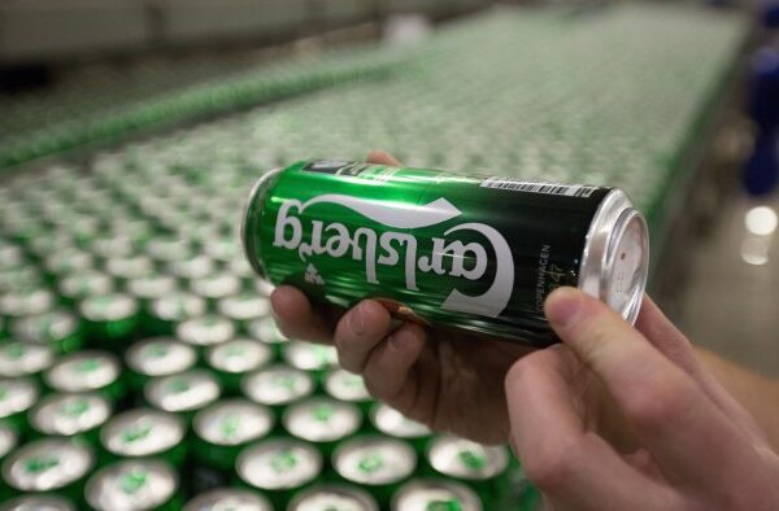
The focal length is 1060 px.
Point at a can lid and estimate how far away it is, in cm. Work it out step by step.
Pixel: (617, 256)
Edge pixels: (616, 190), (629, 322)
Span in the image = sqrt((629 - 616)^2 + (322 - 190)^2) = 133 px
True span ≈ 5.1 cm
Distance from the camera = focal length * true span / span in the image = 1060 * 5.1 / 133 = 40.6 cm
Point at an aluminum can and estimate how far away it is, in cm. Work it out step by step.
Pixel: (444, 245)
Edge pixels: (246, 226), (647, 265)
Span in the image = sqrt((647 - 246)^2 + (265 - 226)^2) = 403 px
True span ≈ 16.5 cm
Distance from the camera = focal length * true span / span in the image = 1060 * 16.5 / 403 = 43.4 cm
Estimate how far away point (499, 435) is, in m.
0.510
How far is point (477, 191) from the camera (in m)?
0.436
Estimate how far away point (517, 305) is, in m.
0.415
